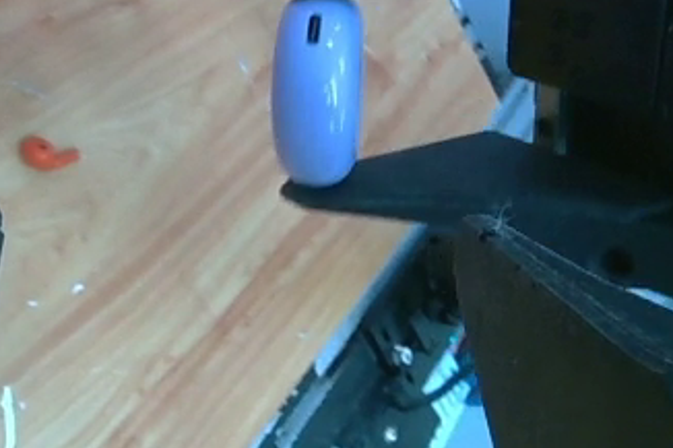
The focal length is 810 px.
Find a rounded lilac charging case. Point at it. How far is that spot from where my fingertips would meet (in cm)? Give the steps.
Where the fingertips would meet: pixel (219, 217), depth ≈ 14.9 cm
Rounded lilac charging case: pixel (318, 42), depth ≈ 18.2 cm
Ahead = object depth - fingertip depth = 18.2 - 14.9 = 3.3 cm
Right of the fingertips ≈ 2.2 cm
Down from the fingertips ≈ -3.5 cm
Total distance = √(ahead² + right² + down²) = √(3.3² + 2.2² + (-3.5)²) = 5.3 cm
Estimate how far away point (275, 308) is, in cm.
49.3
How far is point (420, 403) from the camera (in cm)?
55.3
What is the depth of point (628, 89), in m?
0.205
